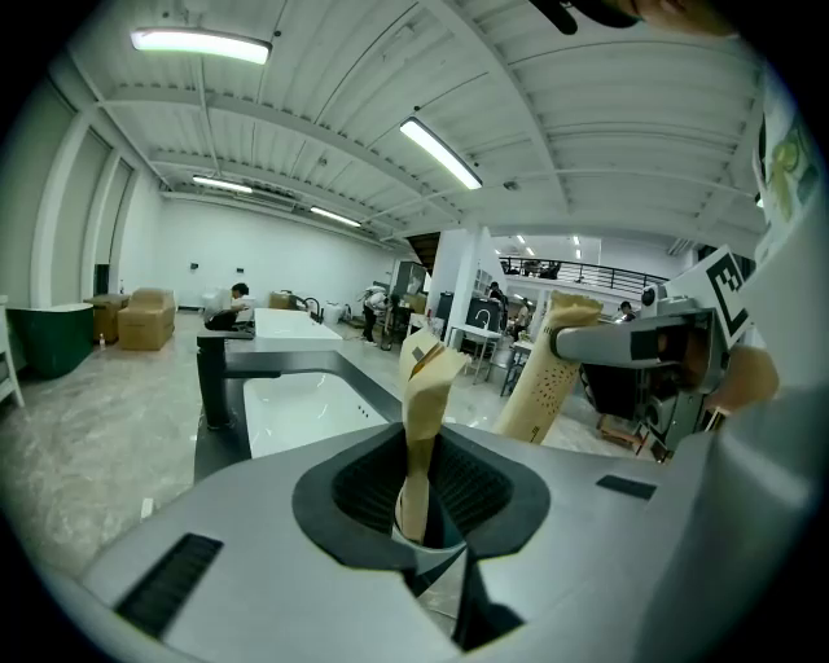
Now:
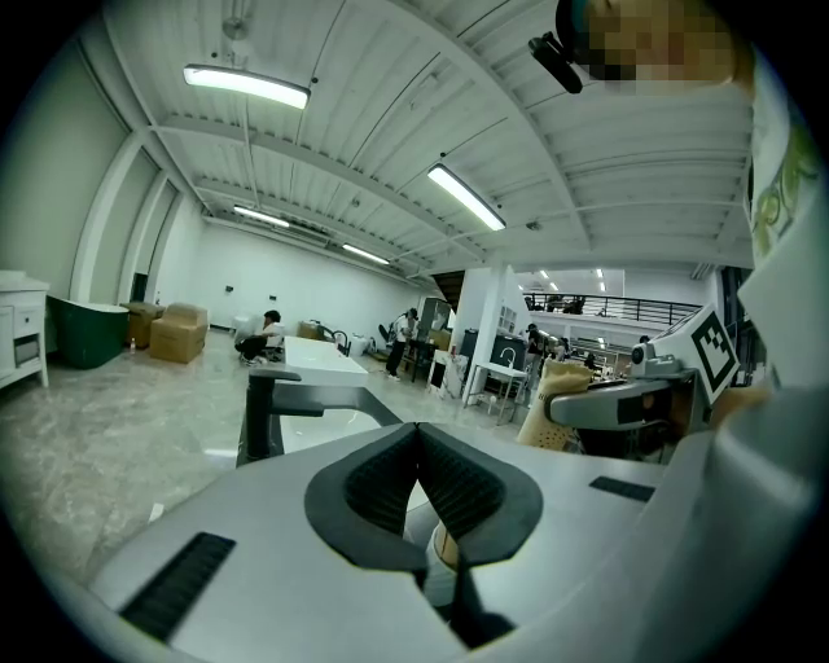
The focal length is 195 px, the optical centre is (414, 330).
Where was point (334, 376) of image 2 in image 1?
[306, 342]
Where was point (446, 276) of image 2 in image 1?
[420, 238]
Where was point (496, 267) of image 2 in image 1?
[472, 229]
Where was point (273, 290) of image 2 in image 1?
[240, 262]
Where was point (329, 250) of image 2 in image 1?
[296, 214]
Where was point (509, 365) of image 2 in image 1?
[484, 327]
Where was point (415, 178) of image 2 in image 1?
[386, 132]
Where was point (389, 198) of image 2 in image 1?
[358, 156]
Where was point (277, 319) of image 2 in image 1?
[246, 291]
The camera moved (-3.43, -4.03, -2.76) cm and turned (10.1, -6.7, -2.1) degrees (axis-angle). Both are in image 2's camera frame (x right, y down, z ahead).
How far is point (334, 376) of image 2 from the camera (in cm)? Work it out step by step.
In image 1: (306, 342)
Lens distortion: too large to triangulate
Depth by eye ≈ 175.1 cm
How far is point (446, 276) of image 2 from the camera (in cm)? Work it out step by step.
In image 1: (420, 238)
Lens distortion: small
Corrected for the turn = (420, 238) rotated by (-10.1, 6.7, 2.1) degrees = (445, 277)
Shift in x = 445 - 446 = -1 px, too small to triangulate
Depth by eye ≈ 506.7 cm
